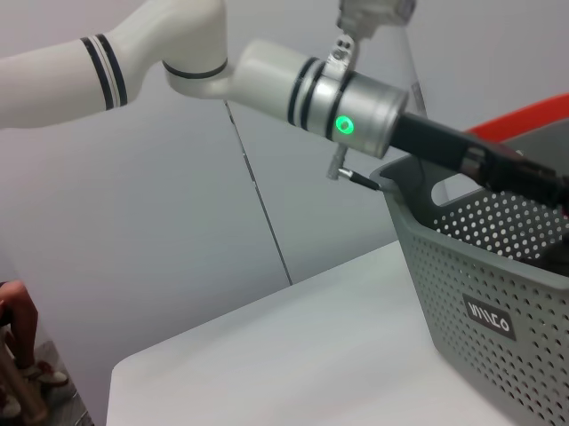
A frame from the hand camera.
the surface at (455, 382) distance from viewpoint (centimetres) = 49
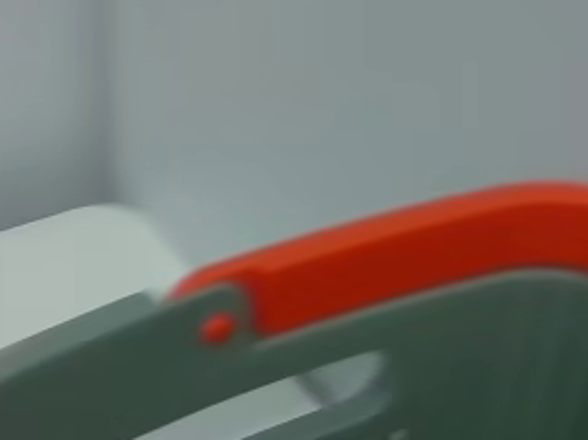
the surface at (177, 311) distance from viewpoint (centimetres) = 33
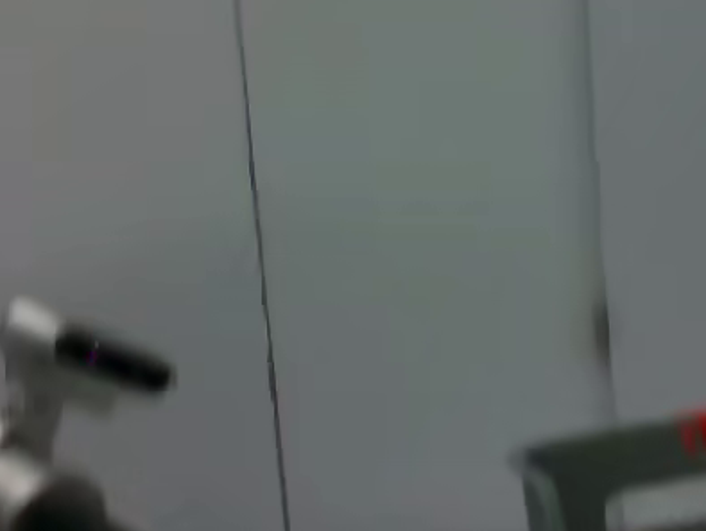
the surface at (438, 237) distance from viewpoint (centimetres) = 94
